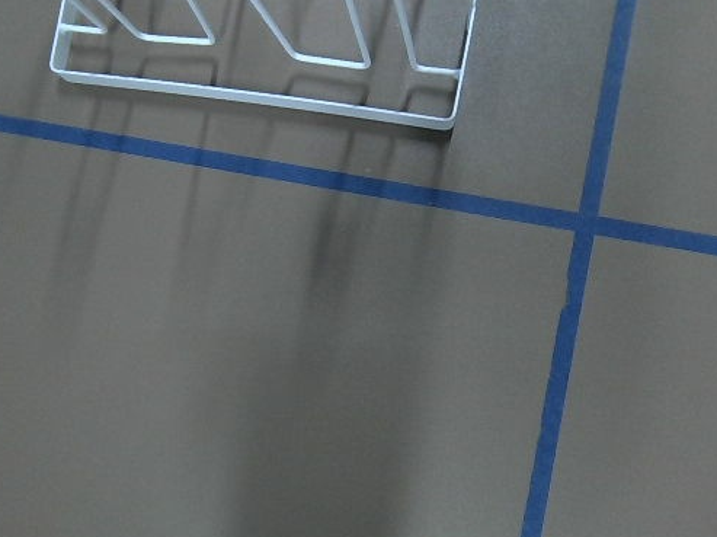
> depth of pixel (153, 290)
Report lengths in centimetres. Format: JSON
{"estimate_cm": 37.0}
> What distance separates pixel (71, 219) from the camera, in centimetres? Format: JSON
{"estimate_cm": 37.9}
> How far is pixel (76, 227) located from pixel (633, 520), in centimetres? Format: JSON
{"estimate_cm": 33.3}
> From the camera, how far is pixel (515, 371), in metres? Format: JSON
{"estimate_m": 0.346}
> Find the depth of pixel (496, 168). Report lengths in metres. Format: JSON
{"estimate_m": 0.358}
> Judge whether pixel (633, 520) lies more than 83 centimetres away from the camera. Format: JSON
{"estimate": false}
